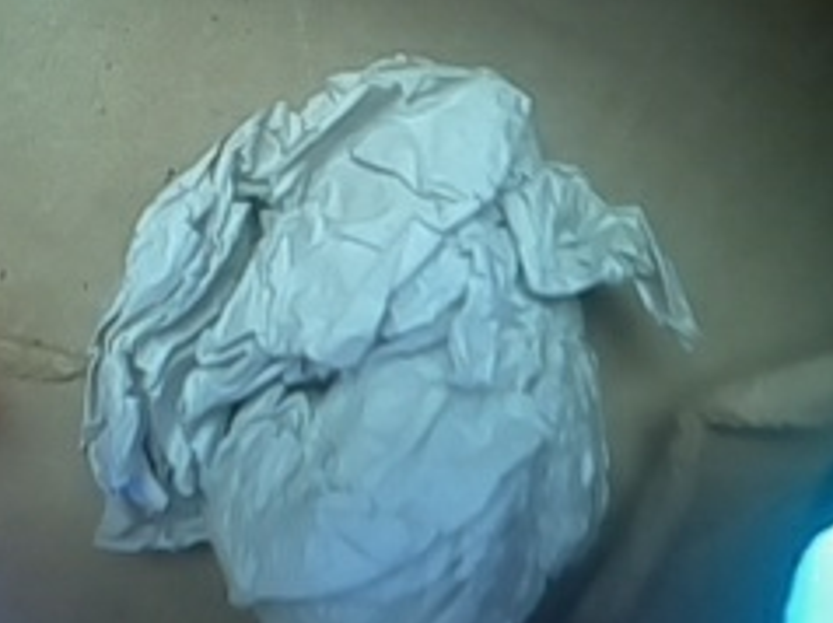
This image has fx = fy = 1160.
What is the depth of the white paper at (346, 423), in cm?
9.4
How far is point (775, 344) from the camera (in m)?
0.121
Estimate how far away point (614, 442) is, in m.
0.112
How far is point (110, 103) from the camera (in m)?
0.130
